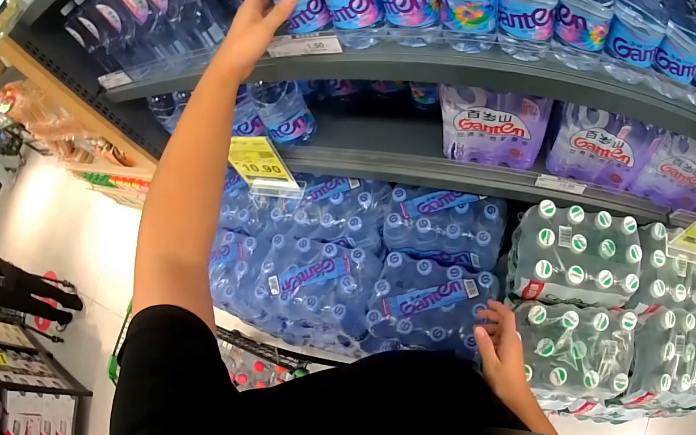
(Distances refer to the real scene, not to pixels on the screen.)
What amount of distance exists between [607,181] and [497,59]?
0.36 metres

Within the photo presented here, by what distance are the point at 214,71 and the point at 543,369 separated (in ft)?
2.16

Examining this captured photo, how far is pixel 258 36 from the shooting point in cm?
36.1

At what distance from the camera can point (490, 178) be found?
0.67 m

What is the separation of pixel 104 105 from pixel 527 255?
0.97 meters

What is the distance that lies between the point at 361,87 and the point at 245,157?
31.3cm

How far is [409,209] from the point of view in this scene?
76.7 centimetres

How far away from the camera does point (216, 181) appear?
1.212 ft

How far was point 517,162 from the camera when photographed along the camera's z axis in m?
0.59

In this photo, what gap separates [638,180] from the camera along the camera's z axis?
500 mm

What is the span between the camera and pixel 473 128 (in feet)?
1.83

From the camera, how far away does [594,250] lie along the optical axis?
51.3cm

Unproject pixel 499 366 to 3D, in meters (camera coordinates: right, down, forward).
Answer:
(0.203, 0.193, 0.400)

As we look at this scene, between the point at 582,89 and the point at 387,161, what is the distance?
486mm

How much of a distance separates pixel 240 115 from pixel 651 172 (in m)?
0.85

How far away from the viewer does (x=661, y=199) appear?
508 mm

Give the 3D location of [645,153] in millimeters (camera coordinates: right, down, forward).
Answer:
(508, -119, 425)

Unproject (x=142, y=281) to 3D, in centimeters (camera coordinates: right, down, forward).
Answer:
(-20.0, 6.0, 29.3)
